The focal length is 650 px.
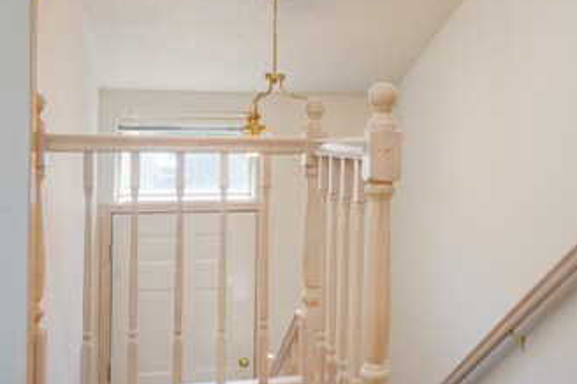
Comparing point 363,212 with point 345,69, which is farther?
point 345,69

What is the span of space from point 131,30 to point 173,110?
1.10 meters

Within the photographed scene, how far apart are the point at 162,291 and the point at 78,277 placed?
1394mm

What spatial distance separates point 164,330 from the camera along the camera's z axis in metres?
4.98

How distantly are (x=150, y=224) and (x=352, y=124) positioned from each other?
1.72 m

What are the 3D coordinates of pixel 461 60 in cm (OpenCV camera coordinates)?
(97, -73, 359)

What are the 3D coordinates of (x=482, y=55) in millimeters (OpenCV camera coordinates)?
(1016, -712, 3338)

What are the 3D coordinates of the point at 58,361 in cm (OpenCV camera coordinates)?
(-98, 73, 290)

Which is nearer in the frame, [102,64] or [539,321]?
[539,321]

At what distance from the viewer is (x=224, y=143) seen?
216 centimetres

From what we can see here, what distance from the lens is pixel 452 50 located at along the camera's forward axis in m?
3.72

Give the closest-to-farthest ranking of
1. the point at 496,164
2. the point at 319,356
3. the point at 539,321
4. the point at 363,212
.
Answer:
the point at 363,212 < the point at 319,356 < the point at 539,321 < the point at 496,164

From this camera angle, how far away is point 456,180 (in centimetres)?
363

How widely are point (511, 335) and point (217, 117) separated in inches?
116

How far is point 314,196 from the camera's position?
2.23m

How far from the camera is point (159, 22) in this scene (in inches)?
150

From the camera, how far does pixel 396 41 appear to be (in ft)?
13.4

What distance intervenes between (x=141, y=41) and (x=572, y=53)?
2572 millimetres

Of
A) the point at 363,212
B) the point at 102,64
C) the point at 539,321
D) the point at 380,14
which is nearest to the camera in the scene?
the point at 363,212

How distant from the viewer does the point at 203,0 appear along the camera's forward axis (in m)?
3.58

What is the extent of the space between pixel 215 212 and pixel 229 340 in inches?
38.0

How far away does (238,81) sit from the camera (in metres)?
4.78

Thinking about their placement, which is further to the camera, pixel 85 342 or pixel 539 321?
pixel 539 321
